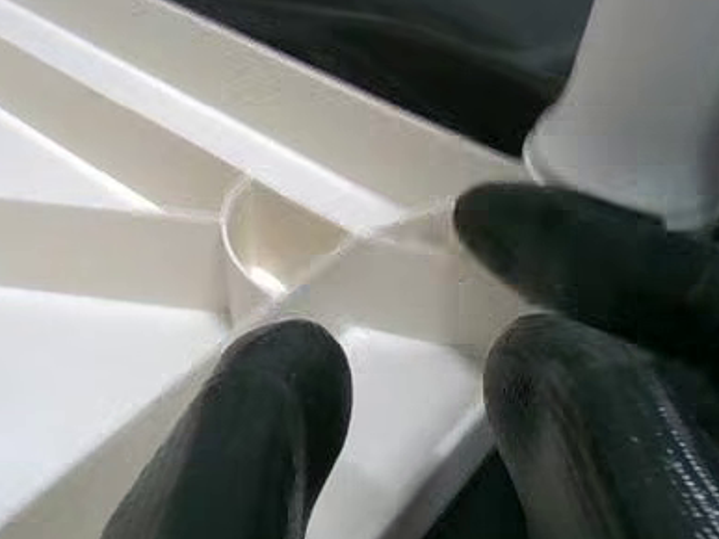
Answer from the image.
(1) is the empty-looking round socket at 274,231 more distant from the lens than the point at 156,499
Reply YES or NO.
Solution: YES
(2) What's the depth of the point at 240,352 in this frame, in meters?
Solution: Roughly 0.085 meters from the viewpoint.
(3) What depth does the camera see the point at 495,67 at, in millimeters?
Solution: Estimated at 279 millimeters.
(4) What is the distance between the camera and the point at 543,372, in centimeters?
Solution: The camera is 7.8 centimeters from the point at 543,372.
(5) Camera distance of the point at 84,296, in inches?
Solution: The camera is 7.7 inches from the point at 84,296.
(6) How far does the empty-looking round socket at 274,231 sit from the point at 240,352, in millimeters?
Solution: Looks like 115 millimeters.
